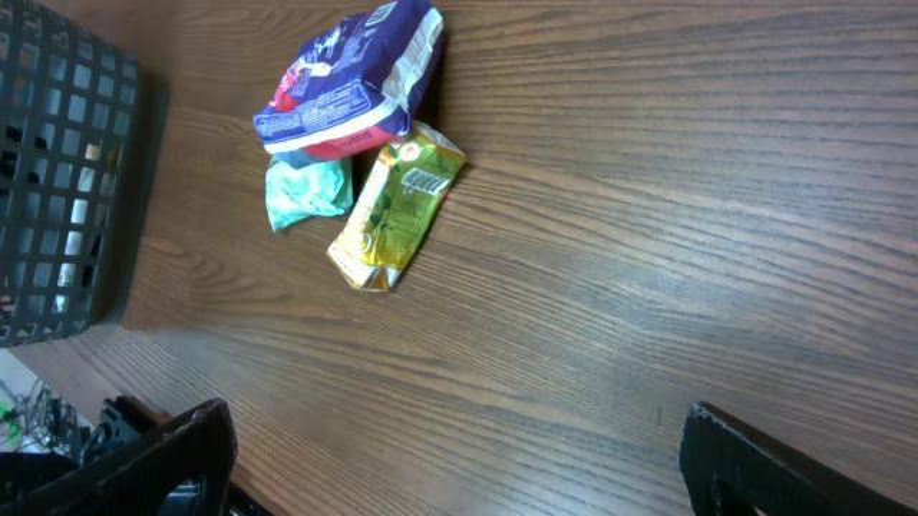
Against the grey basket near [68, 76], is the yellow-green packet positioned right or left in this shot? Right
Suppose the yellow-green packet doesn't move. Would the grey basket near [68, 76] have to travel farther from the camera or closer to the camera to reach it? Closer
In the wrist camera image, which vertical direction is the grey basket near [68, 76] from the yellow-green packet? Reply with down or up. Up
